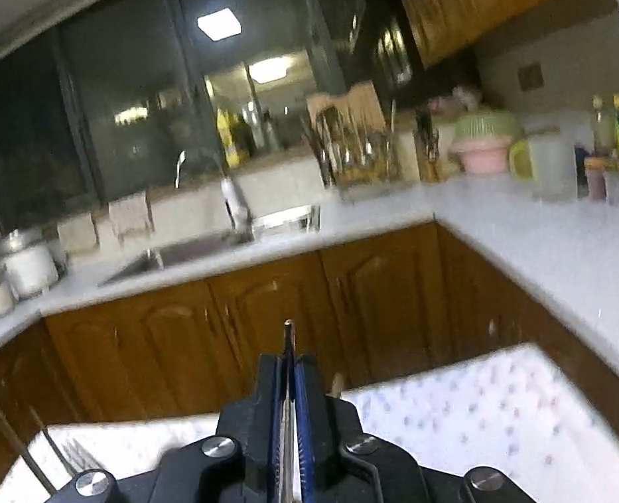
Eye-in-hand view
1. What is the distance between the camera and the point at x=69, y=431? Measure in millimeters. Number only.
539
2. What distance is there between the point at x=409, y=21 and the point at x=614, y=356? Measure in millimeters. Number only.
1633
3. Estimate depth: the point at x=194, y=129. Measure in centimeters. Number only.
179.5
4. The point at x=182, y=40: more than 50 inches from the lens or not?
yep
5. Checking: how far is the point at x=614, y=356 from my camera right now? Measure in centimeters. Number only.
34.1
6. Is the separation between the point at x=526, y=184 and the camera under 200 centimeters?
yep
